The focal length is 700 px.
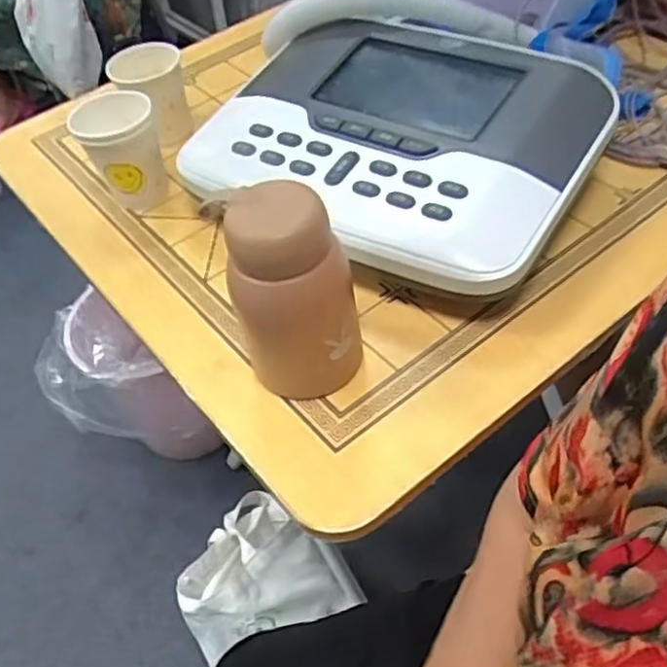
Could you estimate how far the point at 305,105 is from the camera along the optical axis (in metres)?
0.567

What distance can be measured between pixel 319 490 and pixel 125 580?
86.7cm

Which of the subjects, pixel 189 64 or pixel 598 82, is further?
pixel 189 64

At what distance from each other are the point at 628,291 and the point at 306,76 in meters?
0.312

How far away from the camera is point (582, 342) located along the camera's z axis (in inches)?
18.25

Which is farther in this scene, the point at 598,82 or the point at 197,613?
the point at 197,613

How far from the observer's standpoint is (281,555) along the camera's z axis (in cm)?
89.2

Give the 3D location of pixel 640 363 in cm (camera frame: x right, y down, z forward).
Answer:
(11.5, 1.1, 25.8)

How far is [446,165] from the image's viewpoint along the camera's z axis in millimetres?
498

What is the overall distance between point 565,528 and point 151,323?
1.129 feet

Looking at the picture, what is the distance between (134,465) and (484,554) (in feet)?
3.215

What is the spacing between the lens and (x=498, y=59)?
1.825 feet

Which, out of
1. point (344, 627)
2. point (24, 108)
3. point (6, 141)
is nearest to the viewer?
point (344, 627)

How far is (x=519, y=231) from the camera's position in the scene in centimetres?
46.6

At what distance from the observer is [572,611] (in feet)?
0.852

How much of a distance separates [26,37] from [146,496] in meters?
1.057

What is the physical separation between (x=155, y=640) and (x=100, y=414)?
365mm

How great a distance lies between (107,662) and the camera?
3.531 ft

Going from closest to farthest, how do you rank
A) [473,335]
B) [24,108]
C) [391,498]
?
[391,498]
[473,335]
[24,108]

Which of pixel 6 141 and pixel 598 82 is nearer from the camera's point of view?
pixel 598 82

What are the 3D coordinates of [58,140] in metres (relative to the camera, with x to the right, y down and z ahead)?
(-0.275, -0.193, 0.710)

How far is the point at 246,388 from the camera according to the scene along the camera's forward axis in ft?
1.605

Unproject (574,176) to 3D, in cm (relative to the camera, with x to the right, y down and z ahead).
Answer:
(16.7, -10.9, 48.2)
